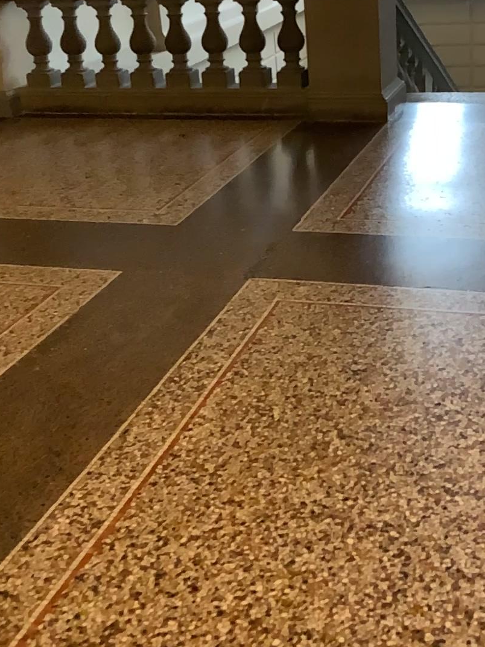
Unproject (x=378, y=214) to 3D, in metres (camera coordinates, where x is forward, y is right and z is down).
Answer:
(4.33, 0.62, -0.49)

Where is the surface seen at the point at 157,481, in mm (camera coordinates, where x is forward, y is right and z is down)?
(2620, -223, 414)

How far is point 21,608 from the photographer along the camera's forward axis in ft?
7.33

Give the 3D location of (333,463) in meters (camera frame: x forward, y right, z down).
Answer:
(2.62, 0.25, 0.37)

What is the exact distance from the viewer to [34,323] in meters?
3.60

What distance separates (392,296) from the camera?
11.6 feet

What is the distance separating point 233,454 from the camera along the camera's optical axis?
2.70m

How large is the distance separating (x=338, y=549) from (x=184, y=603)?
38 centimetres

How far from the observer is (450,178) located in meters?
4.72

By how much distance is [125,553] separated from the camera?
7.76 feet

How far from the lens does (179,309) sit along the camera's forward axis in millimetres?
3582

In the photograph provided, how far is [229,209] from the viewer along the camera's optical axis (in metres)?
4.53

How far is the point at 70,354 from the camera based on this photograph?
3.34 m
